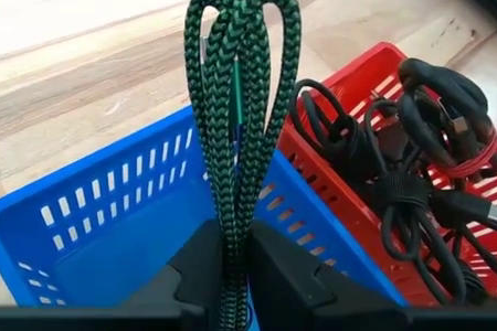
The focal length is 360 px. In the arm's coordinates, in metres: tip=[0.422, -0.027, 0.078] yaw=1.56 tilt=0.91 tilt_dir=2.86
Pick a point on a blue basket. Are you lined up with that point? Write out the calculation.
Blue basket: pixel (82, 234)
Spot straight below the gripper: (171, 291)
Gap right in the picture ≈ -0.046 m
Gap up in the picture ≈ 0.020 m
Picture right, in the arm's axes = (cos(yaw), sin(yaw)) = (cos(1.56), sin(1.56)) = (0.011, 1.000)
Picture up, in the arm's axes = (-sin(yaw), cos(yaw)) = (-1.000, 0.011)
Move = gap right · picture right + gap up · picture up = -0.046 · (0.011, 1.000) + 0.020 · (-1.000, 0.011) = (-0.021, -0.046) m
New position = tip + move = (0.422, -0.027) + (-0.021, -0.046) = (0.401, -0.073) m
Distance to move = √((-0.021)² + (-0.046)²) = 0.051 m
Lined up (within 0.02 m)? 0.051 ≥ 0.02, so no
